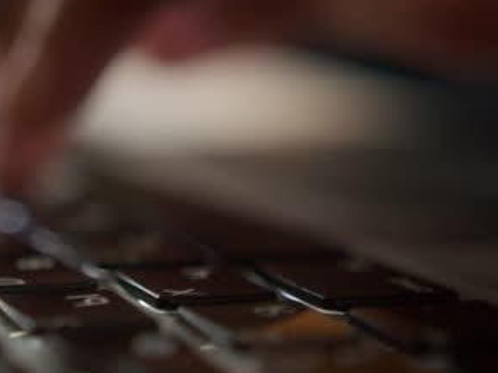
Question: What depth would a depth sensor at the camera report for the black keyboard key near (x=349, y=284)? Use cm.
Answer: 15

